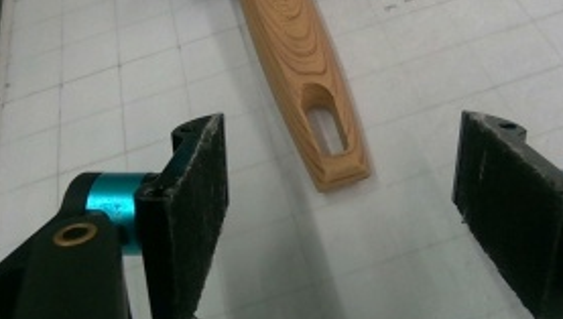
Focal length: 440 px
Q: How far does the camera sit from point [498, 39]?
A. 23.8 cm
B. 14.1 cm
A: B. 14.1 cm
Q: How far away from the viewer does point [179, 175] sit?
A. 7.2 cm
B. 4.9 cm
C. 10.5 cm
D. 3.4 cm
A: A. 7.2 cm
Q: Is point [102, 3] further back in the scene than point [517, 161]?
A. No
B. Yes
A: B. Yes
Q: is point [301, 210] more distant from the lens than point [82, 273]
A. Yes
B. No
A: A. Yes
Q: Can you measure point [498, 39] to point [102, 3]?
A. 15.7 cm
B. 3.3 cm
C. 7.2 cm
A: A. 15.7 cm
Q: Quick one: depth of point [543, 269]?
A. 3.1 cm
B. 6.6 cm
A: B. 6.6 cm
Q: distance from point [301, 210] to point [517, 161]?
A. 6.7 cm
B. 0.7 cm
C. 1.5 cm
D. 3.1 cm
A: A. 6.7 cm
